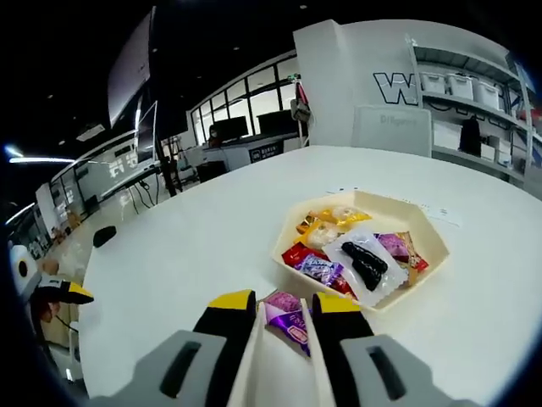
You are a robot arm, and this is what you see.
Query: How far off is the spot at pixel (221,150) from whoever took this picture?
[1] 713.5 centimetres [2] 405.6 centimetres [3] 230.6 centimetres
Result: [3] 230.6 centimetres
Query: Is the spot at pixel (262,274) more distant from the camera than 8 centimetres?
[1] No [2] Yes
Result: [2] Yes
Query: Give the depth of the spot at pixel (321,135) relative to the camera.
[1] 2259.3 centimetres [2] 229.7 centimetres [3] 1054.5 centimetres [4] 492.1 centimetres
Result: [2] 229.7 centimetres
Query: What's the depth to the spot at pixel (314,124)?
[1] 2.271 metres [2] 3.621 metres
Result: [1] 2.271 metres
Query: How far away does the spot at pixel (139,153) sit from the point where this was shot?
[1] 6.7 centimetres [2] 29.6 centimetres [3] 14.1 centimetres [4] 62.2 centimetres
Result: [4] 62.2 centimetres
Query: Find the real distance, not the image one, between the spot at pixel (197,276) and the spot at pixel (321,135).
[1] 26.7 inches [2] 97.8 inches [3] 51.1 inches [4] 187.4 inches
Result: [2] 97.8 inches
